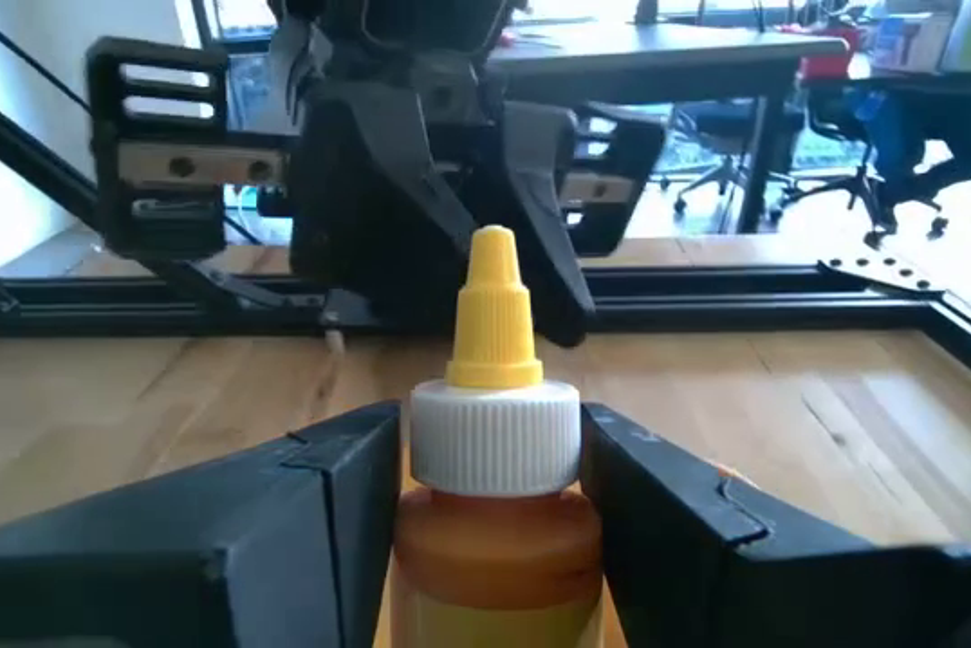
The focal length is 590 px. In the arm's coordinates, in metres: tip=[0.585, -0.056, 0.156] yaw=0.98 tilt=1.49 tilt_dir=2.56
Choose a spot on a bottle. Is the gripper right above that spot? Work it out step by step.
Bottle: at (493, 425)
Going straight down, the gripper lands at: (496, 425)
Error right in the image: about -0.002 m
Error up in the image: about -0.019 m
Image right, in the arm's axes = (cos(yaw), sin(yaw)) = (cos(0.98), sin(0.98)) = (0.557, 0.830)
Image up, in the arm's axes = (-sin(yaw), cos(yaw)) = (-0.830, 0.557)
Move = error right * image right + error up * image up = -0.002 * (0.557, 0.830) + (-0.019) * (-0.830, 0.557) = (0.015, -0.012) m
Target = tip + move = (0.585, -0.056) + (0.015, -0.012) = (0.600, -0.068) m
Distance to move = sqrt(0.015^2 + (-0.012)^2) = 0.019 m
Lined up (within 0.02 m)? 0.019 < 0.02, so yes
